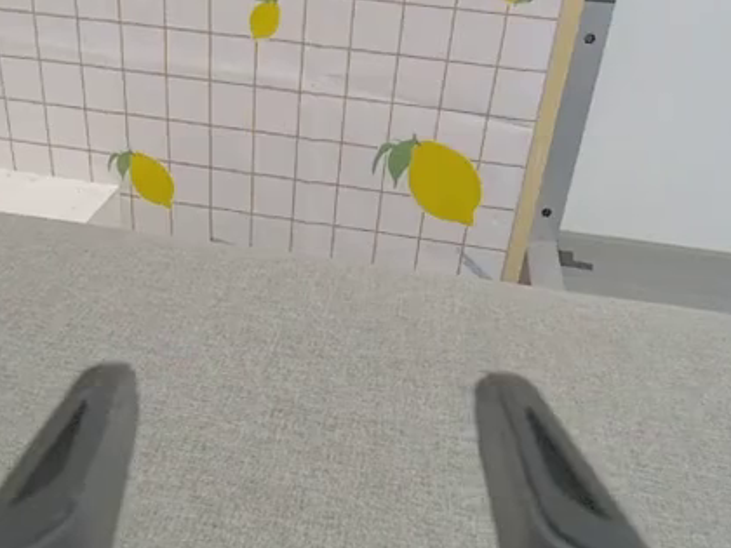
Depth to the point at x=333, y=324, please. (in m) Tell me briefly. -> The range from the camera to the point at x=333, y=324 is 0.401 m.
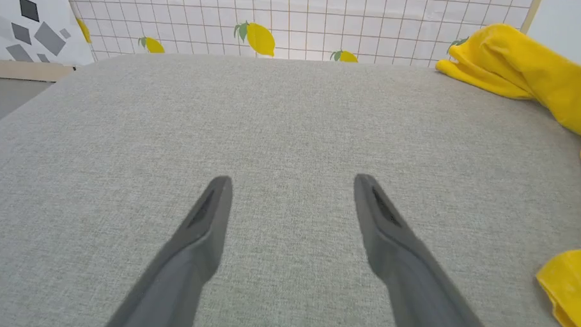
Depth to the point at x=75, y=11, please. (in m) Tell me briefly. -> The range from the camera to the point at x=75, y=11 is 0.902 m.
